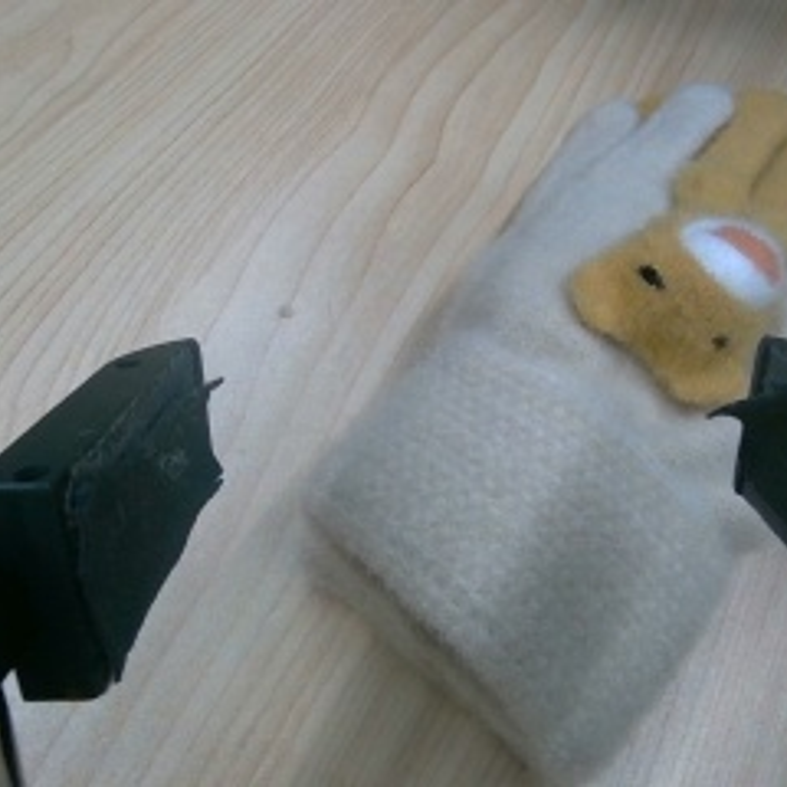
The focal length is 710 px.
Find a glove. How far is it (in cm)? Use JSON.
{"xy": [532, 529], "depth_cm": 12.2}
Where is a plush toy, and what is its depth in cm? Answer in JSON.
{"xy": [673, 293], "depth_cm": 13.5}
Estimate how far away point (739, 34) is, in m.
0.271
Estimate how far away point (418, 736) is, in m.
0.143
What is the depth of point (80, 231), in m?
0.196
